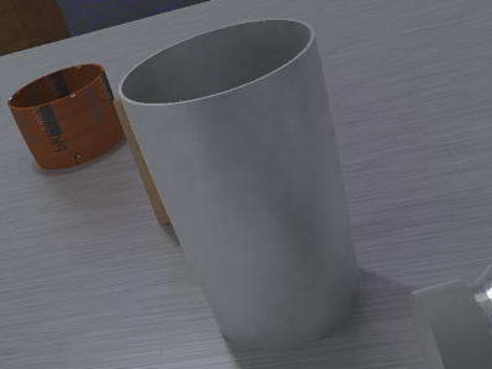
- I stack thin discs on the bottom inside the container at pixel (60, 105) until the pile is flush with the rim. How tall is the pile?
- Approximately 0.04 meters.
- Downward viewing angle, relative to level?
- Approximately 28 degrees.
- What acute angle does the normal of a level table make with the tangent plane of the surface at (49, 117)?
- Approximately 1 degree.
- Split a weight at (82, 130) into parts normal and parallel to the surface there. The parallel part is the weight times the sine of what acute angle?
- Approximately 88 degrees.
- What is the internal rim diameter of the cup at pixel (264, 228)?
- Approximately 0.06 meters.
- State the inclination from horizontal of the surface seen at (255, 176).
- Approximately 88 degrees.
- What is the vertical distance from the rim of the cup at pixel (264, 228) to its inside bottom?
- Approximately 0.09 meters.
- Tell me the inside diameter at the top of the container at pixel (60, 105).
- Approximately 0.06 meters.
